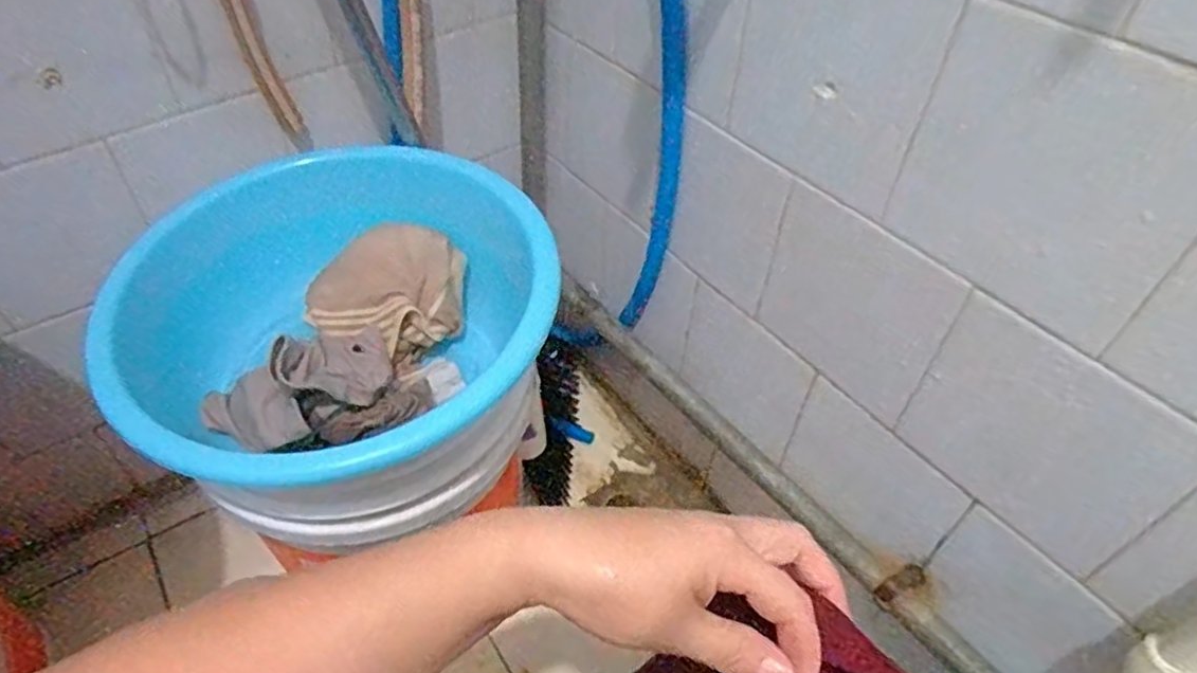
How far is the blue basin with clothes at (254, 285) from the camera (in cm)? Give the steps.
Opposite edges: (85, 379), (560, 262)
Actual size ≈ 38.4 cm
Size in the image = √((560 − 85)² + (379 − 262)²) = 489 px
Focal length ≈ 720 px
Depth = focal length × actual size / size in the image = 720 × 38.4 / 489 = 56.5 cm
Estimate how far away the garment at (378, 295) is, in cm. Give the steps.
Opposite edges: (305, 295), (464, 294)
Actual size ≈ 13.4 cm
Size in the image = √((464 − 305)² + (295 − 294)²) = 159 px
Depth = focal length × actual size / size in the image = 720 × 13.4 / 159 = 60.7 cm
